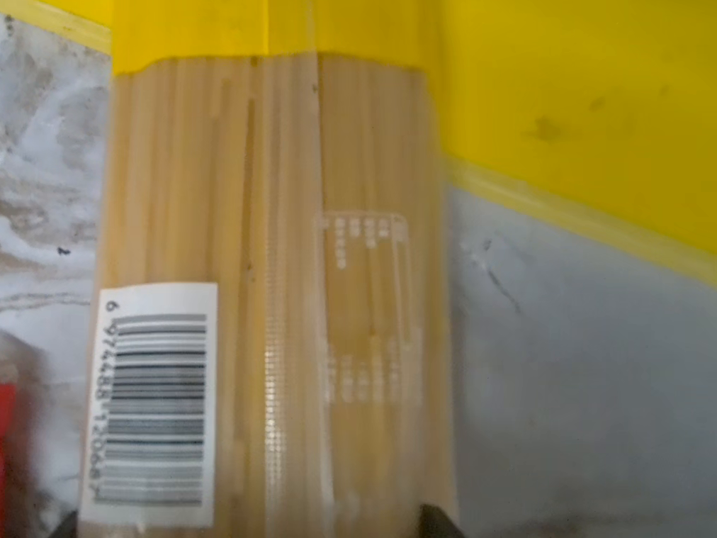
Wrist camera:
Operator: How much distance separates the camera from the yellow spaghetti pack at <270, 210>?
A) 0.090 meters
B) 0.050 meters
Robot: A)
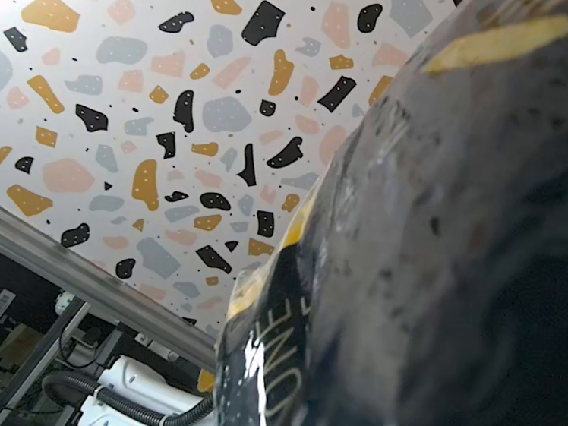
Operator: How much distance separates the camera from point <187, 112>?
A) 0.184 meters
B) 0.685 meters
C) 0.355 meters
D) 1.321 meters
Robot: B)
